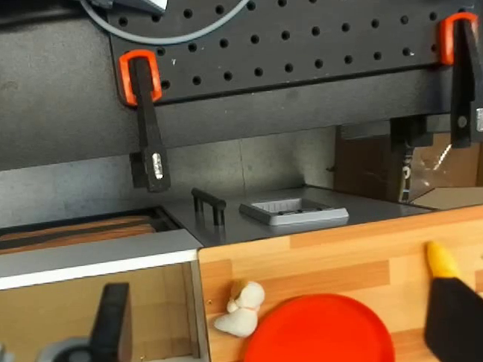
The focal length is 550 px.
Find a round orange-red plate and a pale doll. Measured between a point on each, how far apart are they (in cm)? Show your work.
Round orange-red plate: pixel (319, 355), depth: about 65.2 cm
Pale doll: pixel (240, 320), depth: about 61.8 cm
Offset in the image plane: about 10.8 cm
Depth offset = 65.2 - 61.8 = 3.4 cm
Straight-line distance = sqrt(offset in the image plane^2 + depth offset^2) = sqrt(10.8^2 + 3.4^2) = 11.3 cm
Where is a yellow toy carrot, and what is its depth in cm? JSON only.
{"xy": [442, 261], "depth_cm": 63.4}
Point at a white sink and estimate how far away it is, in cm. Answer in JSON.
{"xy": [47, 276], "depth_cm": 63.6}
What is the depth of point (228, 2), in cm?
43.4
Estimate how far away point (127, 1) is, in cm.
42.0
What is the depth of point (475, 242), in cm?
65.2
